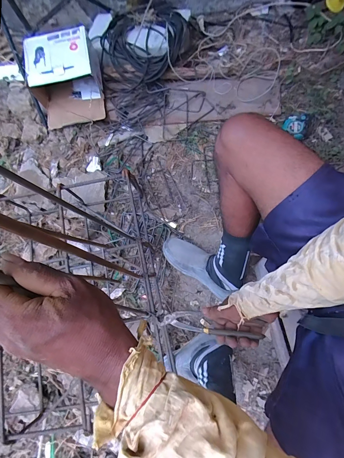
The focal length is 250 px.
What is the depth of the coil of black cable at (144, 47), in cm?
95.1
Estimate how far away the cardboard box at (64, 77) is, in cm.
88.1
